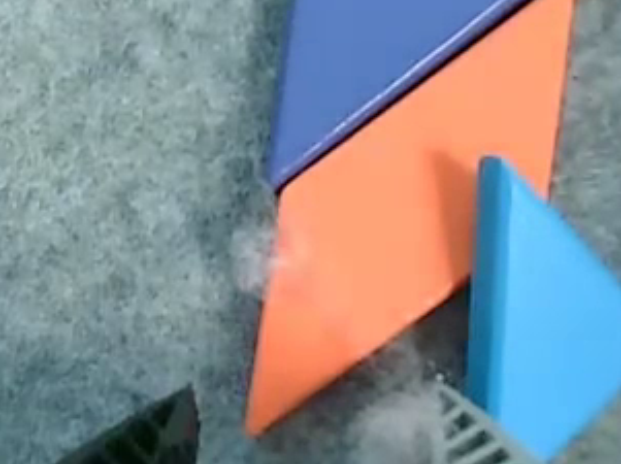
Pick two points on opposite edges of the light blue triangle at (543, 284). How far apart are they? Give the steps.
Real size ~ 2.0 cm
Endpoints: (467, 361), (585, 243)
Size in the image = sqrt((585 - 467)**2 + (361 - 243)**2) = 167 px
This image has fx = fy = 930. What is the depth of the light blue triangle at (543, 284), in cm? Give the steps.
Depth = focal length * real size / size in the image = 930 * 2.0 / 167 = 11.1 cm
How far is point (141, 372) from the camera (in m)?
0.139
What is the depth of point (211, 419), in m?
0.136
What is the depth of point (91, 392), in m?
0.140
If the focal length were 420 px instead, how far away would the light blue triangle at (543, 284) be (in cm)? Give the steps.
Depth = focal length * real size / size in the image = 420 * 2.0 / 167 = 5.0 cm
